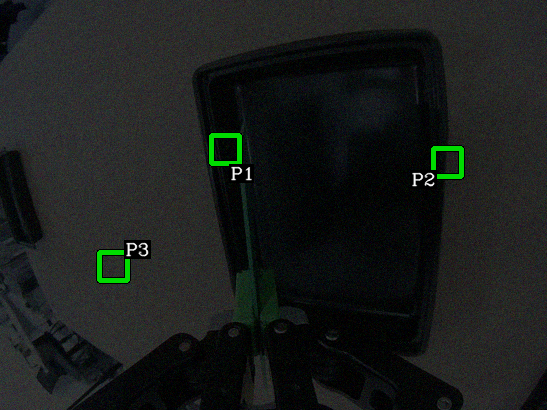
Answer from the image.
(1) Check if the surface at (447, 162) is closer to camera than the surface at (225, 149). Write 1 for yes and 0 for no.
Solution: 1
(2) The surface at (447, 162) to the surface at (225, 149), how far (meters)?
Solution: 0.132
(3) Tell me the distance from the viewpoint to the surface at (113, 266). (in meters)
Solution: 0.348
